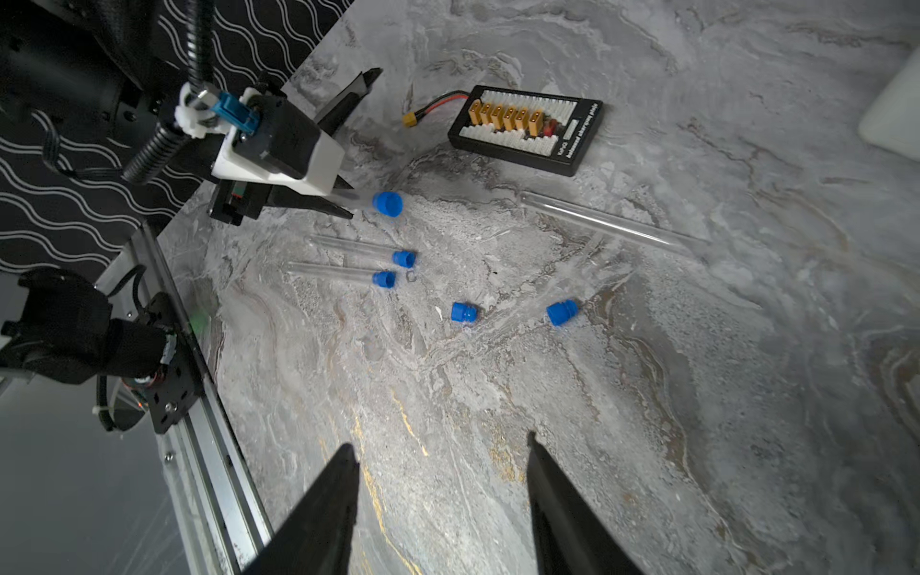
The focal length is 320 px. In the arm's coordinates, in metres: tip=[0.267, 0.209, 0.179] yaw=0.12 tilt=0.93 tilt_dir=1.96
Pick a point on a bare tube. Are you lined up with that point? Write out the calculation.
Bare tube: at (612, 226)
Where the gripper would land, going straight down: (523, 449)
Offset right in the picture ≈ 0.089 m
Offset up in the picture ≈ 0.161 m
Picture right, in the arm's axes = (cos(yaw), sin(yaw)) = (cos(0.12), sin(0.12)) = (0.993, 0.120)
Picture up, in the arm's axes = (-sin(yaw), cos(yaw)) = (-0.120, 0.993)
Move = offset right × picture right + offset up × picture up = 0.089 × (0.993, 0.120) + 0.161 × (-0.120, 0.993) = (0.069, 0.171) m
Target = tip + move = (0.267, 0.209) + (0.069, 0.171) = (0.336, 0.380) m
Distance to move = √(0.069² + 0.171²) = 0.184 m
Lined up (within 0.02 m)? 0.184 ≥ 0.02, so no
